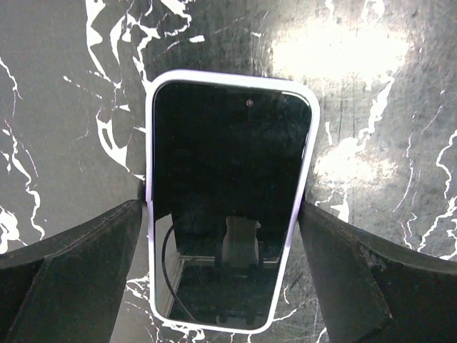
> Measure the width of the phone from the image. Give it in centimetres. Reply in plain English.
Around 7.7 centimeters across.
> From where this photo was taken, how far away is the phone in centimetres? Reply in plain English.
Approximately 12.6 centimeters.
